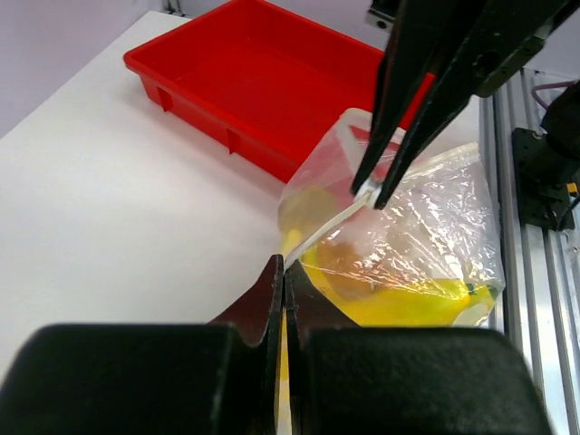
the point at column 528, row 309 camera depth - 0.41 metres
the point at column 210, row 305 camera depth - 0.40 metres
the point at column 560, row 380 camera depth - 0.37 metres
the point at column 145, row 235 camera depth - 0.44 metres
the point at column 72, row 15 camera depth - 0.58 metres
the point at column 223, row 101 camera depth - 0.59 metres
